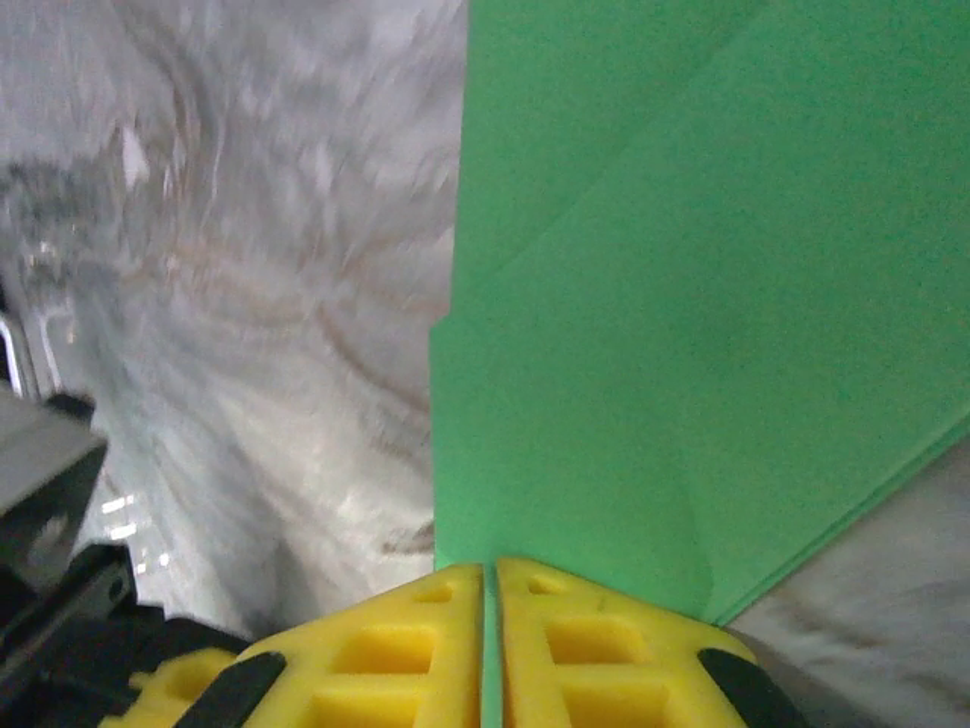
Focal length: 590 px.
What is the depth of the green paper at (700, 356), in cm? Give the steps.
Physical span ~ 6.0 cm
Endpoints: (700, 70), (700, 618)
Span in the image = 618 - 70 = 548 px
Depth = focal length * physical span / span in the image = 590 * 6.0 / 548 = 6.5 cm
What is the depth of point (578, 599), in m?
0.076
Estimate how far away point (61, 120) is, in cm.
22.4
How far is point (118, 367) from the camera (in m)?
0.231
